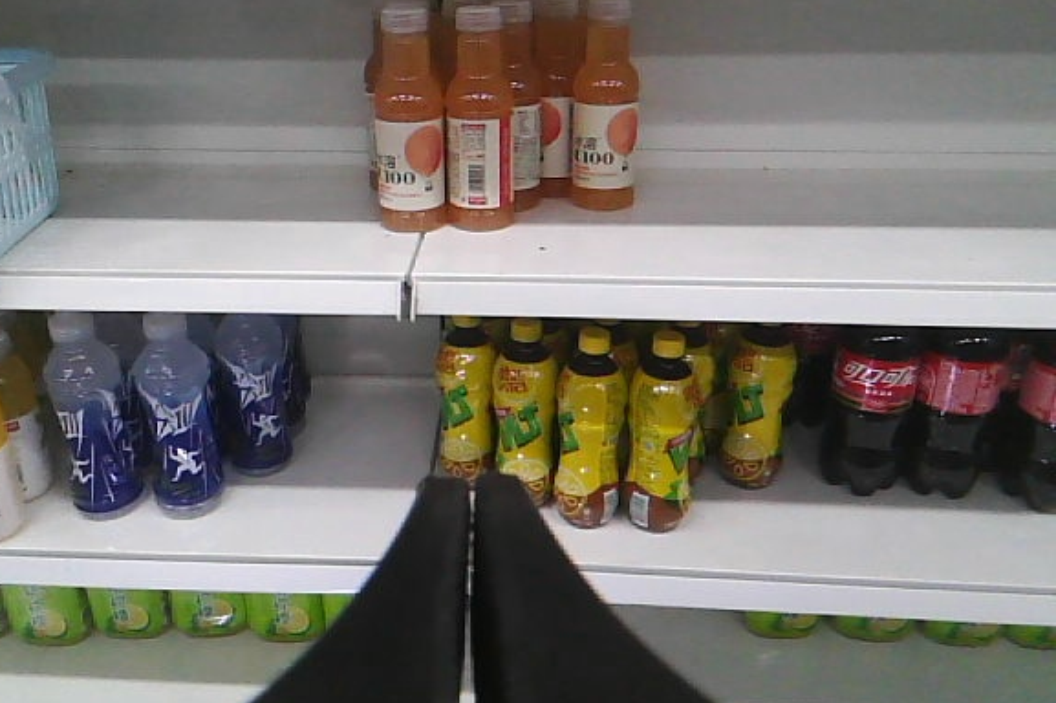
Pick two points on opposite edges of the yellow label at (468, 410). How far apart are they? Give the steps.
True size ≈ 4.9 cm
Opposite edges: (441, 410), (489, 410)
Apparent size = 489 - 441 = 48 px
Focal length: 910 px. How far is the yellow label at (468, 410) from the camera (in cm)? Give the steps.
Distance = focal length · true size / apparent size = 910 · 4.9 / 48 = 92.9 cm
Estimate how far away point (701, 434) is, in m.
0.939
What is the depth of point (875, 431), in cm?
91.5
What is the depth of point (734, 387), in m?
0.921
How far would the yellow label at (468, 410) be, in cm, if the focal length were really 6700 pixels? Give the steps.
Distance = focal length · true size / apparent size = 6700 · 4.9 / 48 = 684.0 cm
